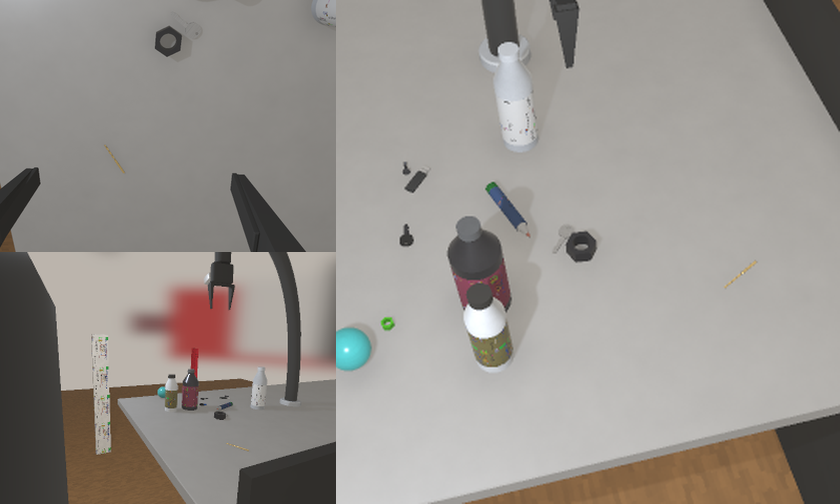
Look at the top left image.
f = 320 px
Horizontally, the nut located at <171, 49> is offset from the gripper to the right.
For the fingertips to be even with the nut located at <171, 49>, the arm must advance 15.0 in.
